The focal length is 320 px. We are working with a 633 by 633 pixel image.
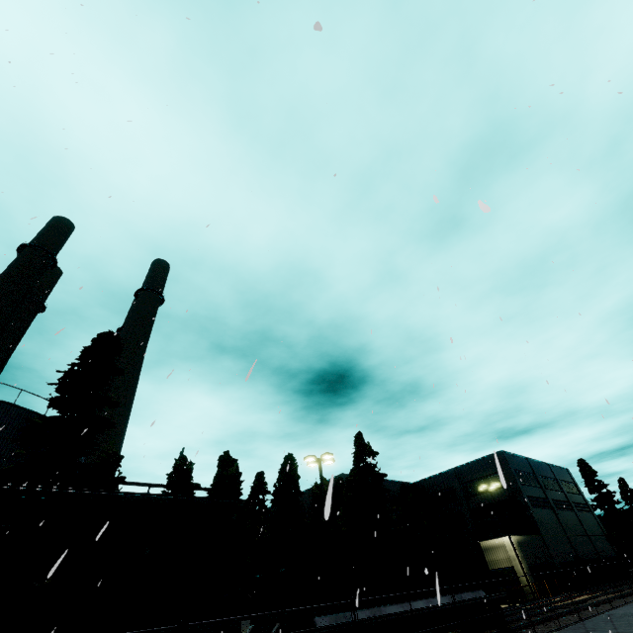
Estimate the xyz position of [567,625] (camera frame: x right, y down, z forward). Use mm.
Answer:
(12545, 15465, 15836)

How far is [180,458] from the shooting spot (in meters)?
41.3

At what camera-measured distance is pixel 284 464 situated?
37.5 m

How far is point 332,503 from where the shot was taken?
3459 centimetres

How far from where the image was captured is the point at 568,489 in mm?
52344

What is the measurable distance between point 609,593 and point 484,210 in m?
41.6

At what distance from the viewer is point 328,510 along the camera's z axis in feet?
5.54

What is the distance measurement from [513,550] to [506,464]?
13.4 m

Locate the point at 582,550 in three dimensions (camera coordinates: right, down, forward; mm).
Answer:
(35581, 31341, 42406)

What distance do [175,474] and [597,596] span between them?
42.3 metres

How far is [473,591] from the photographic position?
14.9 metres

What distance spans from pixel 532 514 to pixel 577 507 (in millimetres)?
18428

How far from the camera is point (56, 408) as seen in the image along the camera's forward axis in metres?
18.6

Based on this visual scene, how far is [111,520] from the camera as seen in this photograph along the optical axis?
8.40 meters

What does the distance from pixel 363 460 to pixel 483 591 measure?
16.2 m

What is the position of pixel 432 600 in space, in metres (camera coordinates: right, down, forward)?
(4.85, 11.88, 13.22)

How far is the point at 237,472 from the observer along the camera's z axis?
3762cm

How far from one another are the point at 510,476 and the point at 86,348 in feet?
165
